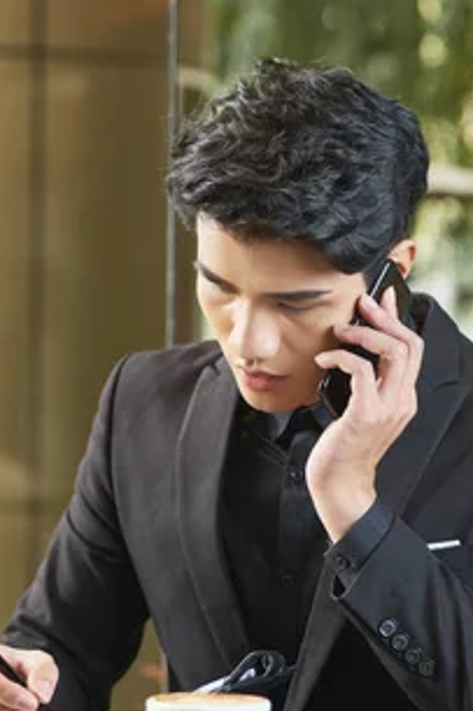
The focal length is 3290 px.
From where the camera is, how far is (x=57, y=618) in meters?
3.53

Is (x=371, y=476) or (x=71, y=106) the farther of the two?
(x=71, y=106)

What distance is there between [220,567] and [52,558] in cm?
32

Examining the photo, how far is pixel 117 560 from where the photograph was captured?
360 cm

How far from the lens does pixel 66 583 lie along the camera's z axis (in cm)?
355

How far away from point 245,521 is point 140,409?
0.26m

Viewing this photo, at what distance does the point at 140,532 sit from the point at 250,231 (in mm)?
528

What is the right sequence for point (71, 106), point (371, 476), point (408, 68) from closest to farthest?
point (371, 476) → point (71, 106) → point (408, 68)

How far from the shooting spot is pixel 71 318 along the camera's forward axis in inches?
203

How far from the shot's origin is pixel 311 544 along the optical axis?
3.33 m

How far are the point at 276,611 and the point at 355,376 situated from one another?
0.40 meters

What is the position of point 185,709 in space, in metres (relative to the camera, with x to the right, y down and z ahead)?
(-0.04, 0.27, 2.54)

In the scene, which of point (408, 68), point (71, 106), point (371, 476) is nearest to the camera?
point (371, 476)

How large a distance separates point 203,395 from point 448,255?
11.4ft

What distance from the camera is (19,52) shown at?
5039 mm

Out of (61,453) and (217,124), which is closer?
(217,124)

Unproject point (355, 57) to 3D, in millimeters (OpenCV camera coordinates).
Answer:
(261, -654, 7206)

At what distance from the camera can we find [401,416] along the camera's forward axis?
305 centimetres

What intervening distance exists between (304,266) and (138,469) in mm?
529

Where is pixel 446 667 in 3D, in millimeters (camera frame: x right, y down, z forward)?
(187, 279, 2937)

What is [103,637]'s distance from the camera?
3560 mm

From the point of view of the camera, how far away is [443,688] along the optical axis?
9.66 feet

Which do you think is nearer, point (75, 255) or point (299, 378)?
point (299, 378)
